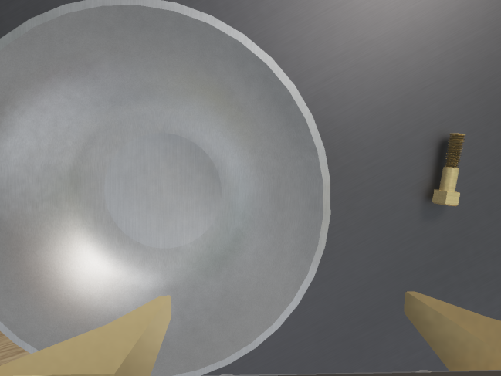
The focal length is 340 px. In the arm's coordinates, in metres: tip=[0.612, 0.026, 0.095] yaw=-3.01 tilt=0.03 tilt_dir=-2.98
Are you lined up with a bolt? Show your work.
Bolt: pixel (450, 173)
Going straight down, the gripper lands at: (269, 250)
Gap right in the image ≈ 0.100 m
Gap up in the image ≈ 0.036 m
Image right, in the arm's axes = (cos(yaw), sin(yaw)) = (cos(-3.01), sin(-3.01)) = (-0.991, -0.131)
Image up, in the arm's axes = (-sin(yaw), cos(yaw)) = (0.131, -0.991)
Move = gap right × image right + gap up × image up = 0.100 × (-0.991, -0.131) + 0.036 × (0.131, -0.991) = (-0.094, -0.049) m
Target = tip + move = (0.612, 0.026) + (-0.094, -0.049) = (0.518, -0.023) m
Distance to move = √((-0.094)² + (-0.049)²) = 0.106 m
Lined up (within 0.02 m)? 0.106 ≥ 0.02, so no
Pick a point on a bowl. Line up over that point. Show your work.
Bowl: pixel (143, 181)
Going straight down, the gripper lands at: (269, 250)
Gap right in the image ≈ -0.066 m
Gap up in the image ≈ 0.034 m
Image right, in the arm's axes = (cos(yaw), sin(yaw)) = (cos(-3.01), sin(-3.01)) = (-0.991, -0.131)
Image up, in the arm's axes = (-sin(yaw), cos(yaw)) = (0.131, -0.991)
Move = gap right × image right + gap up × image up = -0.066 × (-0.991, -0.131) + 0.034 × (0.131, -0.991) = (0.070, -0.025) m
Target = tip + move = (0.612, 0.026) + (0.070, -0.025) = (0.682, 0.001) m
Distance to move = √(0.070² + (-0.025)²) = 0.074 m
Lined up before moving (within 0.02 m)? 0.074 ≥ 0.02, so no
